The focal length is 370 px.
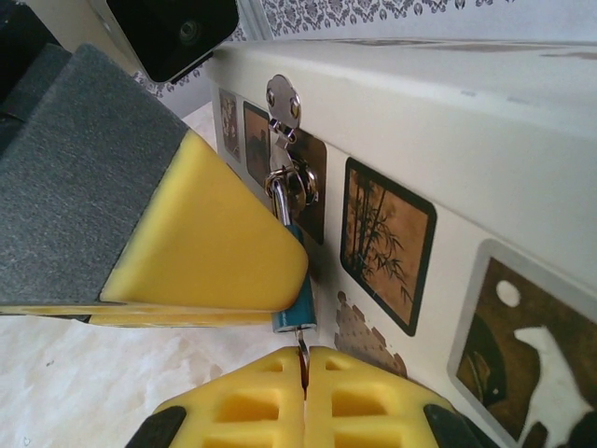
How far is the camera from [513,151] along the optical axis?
4.6 cm

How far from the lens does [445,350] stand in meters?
0.07

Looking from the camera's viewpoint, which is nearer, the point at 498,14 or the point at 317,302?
the point at 317,302

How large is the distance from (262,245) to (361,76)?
1.48 inches

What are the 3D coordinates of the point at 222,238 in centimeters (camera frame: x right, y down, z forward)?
(-1.5, 0.2, 7.1)

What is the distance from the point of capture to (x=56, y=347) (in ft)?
0.88

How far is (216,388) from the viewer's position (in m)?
0.07

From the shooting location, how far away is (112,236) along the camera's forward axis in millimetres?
63

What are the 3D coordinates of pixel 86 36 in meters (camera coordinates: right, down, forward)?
(-0.066, -0.060, 0.114)

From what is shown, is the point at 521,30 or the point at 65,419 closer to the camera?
the point at 65,419

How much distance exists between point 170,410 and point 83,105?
0.06m

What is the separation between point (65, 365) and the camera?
0.25 metres

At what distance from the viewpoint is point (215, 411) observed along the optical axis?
6.5 cm

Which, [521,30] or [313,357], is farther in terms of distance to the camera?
[521,30]

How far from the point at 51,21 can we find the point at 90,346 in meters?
0.22

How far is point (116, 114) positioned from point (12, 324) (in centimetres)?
34.1

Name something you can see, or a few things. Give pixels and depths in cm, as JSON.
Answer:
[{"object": "key", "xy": [302, 351], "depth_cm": 8.6}]

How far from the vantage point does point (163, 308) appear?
65 mm
